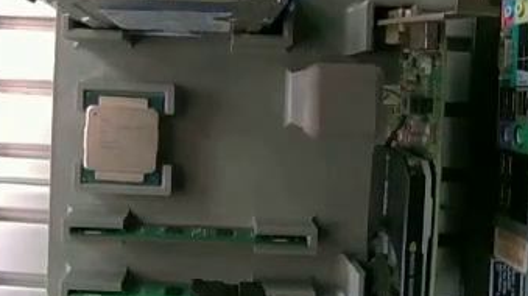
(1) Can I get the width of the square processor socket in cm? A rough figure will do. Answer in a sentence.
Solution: The square processor socket measures 4 centimeters across.
